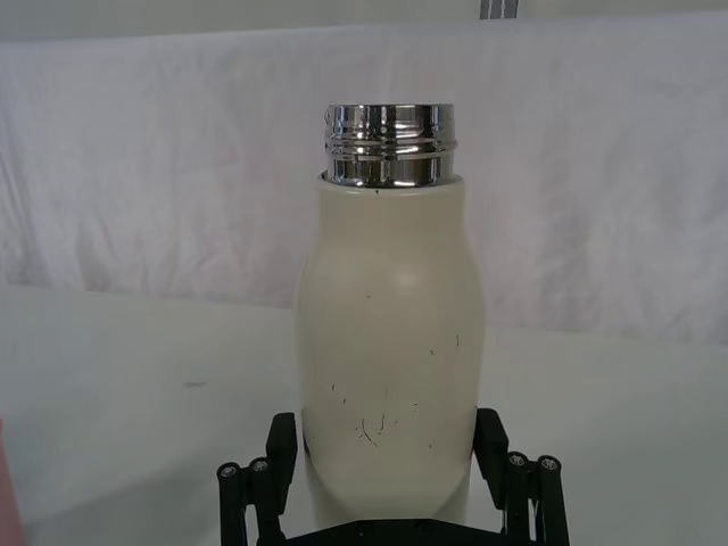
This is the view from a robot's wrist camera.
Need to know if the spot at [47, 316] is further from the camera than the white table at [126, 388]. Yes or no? yes
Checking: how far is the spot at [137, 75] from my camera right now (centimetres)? approx. 53.5 centimetres
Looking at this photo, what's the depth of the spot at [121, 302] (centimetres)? approx. 55.5 centimetres
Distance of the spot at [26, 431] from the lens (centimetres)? approx. 33.4 centimetres
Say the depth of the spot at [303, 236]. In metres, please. approx. 0.559 metres
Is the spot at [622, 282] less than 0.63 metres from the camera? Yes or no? yes
